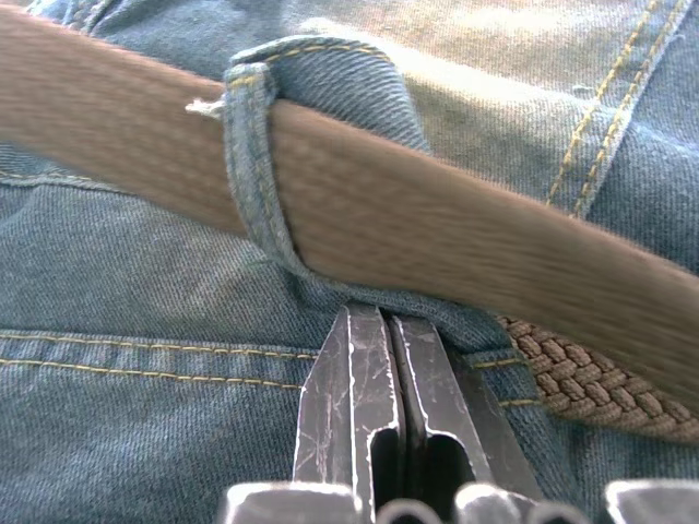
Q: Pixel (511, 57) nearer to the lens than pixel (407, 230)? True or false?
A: False.
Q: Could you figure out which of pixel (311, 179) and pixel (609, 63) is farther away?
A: pixel (609, 63)
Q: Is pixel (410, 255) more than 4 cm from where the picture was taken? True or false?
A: True.
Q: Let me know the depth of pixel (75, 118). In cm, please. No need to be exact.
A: Approximately 9 cm.
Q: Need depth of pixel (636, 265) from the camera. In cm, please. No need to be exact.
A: About 7 cm.
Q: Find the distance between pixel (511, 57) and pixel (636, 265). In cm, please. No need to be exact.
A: Somewhere around 8 cm.
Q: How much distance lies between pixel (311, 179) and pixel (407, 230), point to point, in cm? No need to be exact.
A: About 2 cm.
